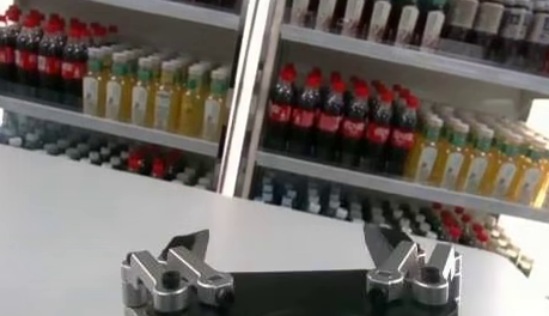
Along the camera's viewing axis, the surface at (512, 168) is 1070 millimeters out.
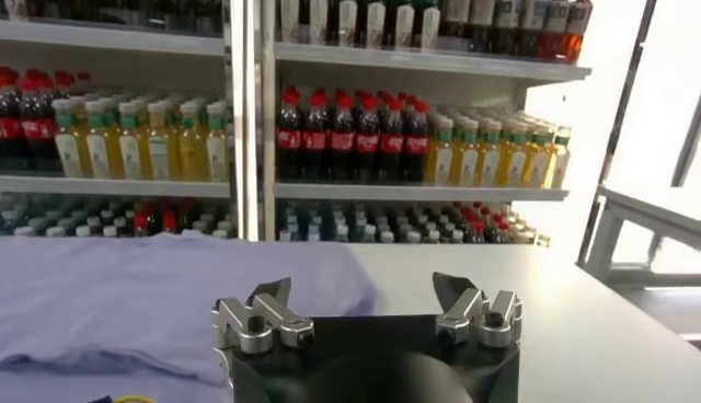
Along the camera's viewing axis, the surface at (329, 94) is 1242 millimeters out.
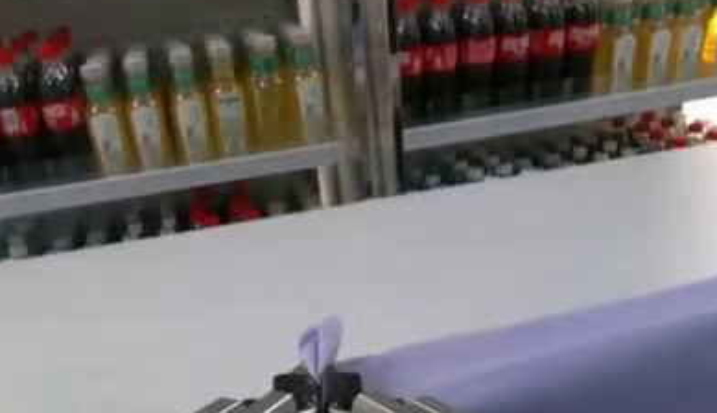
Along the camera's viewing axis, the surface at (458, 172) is 1342 millimeters out.
